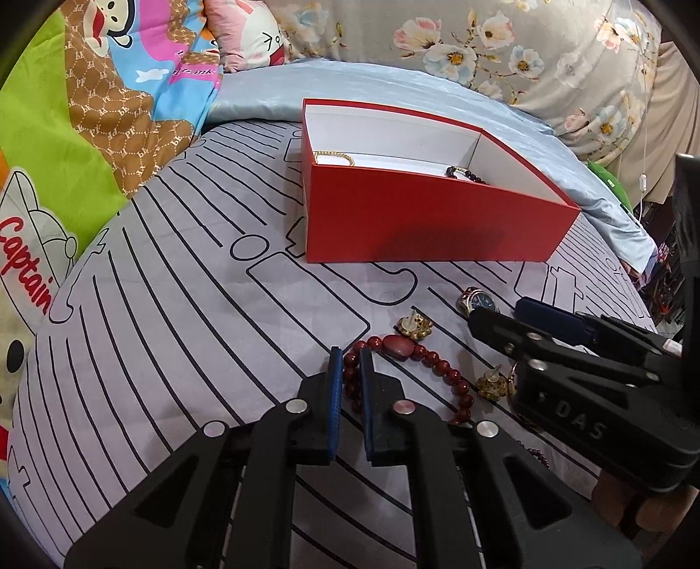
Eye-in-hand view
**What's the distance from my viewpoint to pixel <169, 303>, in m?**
0.130 m.

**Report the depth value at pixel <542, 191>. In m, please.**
0.207 m.

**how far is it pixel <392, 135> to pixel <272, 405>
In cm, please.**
29.4 cm.

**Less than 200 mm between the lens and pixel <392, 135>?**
No.

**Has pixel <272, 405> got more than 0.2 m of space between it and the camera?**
No.

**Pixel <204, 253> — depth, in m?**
0.158 m.

